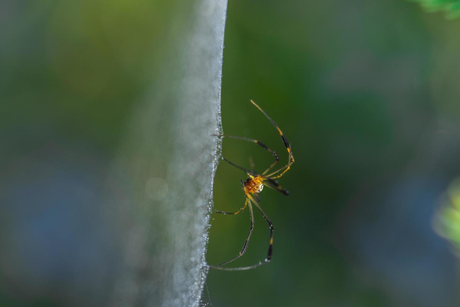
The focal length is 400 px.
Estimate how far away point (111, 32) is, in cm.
5.2
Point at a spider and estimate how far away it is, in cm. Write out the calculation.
Location: (255, 189)
Edge pixels: (242, 269), (273, 120)
Size in the image = √((273 − 242)² + (269 − 120)²) = 152 px
True size ≈ 2.0 cm
Depth = focal length × true size ÷ size in the image = 400 × 2.0 ÷ 152 = 5.3 cm
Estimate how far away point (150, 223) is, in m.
0.06
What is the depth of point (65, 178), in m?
0.05
